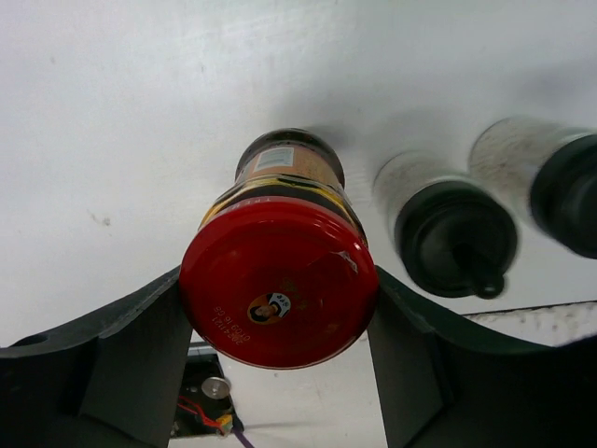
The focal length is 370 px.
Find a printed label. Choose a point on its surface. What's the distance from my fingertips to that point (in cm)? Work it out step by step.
Where the fingertips would meet: at (281, 271), depth ≈ 14.9 cm
Printed label: at (281, 156), depth ≈ 16.5 cm
Ahead = object depth - fingertip depth = 16.5 - 14.9 = 1.6 cm
Right of the fingertips ≈ -0.1 cm
Down from the fingertips ≈ -5.0 cm
Total distance = sqrt(ahead^2 + right^2 + down^2) = sqrt(1.6^2 + (-0.1)^2 + (-5.0)^2) = 5.3 cm
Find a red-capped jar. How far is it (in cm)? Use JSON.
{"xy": [278, 275], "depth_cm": 11.4}
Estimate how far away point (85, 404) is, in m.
0.067
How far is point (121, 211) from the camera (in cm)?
31.2
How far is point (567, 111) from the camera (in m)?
0.262
